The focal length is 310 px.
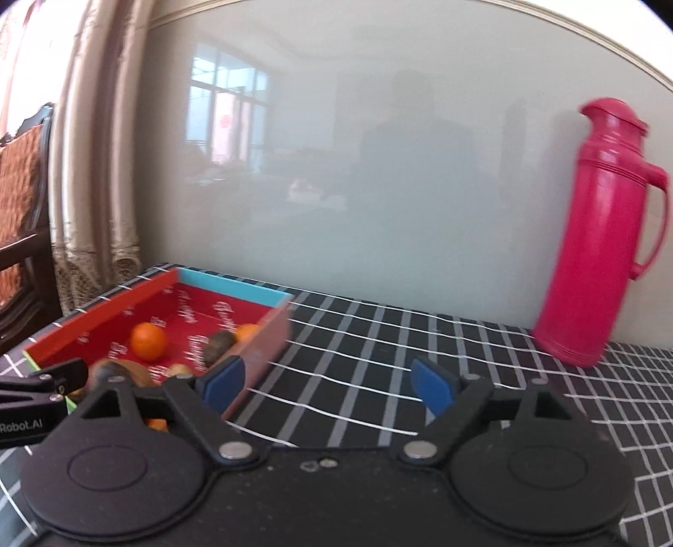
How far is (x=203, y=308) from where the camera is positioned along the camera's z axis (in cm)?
38.3

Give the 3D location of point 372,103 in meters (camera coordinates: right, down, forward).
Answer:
(0.066, -0.280, 0.419)

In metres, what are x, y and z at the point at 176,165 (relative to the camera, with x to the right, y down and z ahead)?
(-0.307, -0.242, 0.539)

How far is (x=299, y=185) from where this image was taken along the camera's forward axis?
19.41 inches

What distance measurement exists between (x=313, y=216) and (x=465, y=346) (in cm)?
30.7

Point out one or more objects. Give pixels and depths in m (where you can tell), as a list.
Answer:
- tall pink thermos [597, 236]
- orange [147, 341]: 0.272 m

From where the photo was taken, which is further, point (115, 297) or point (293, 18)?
point (293, 18)

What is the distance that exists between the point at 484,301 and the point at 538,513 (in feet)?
1.608

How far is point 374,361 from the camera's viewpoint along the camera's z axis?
0.342 meters

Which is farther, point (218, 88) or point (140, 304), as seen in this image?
point (218, 88)

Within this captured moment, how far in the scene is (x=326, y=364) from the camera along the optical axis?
1.079 feet

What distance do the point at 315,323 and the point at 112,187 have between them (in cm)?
48.4

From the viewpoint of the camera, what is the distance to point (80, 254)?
1.546 feet

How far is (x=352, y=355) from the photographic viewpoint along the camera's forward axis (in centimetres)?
34.9

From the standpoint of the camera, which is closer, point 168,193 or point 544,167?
point 544,167

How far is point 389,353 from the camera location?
0.359 m

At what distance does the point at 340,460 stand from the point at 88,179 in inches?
26.13

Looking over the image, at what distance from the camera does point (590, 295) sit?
1.040 ft
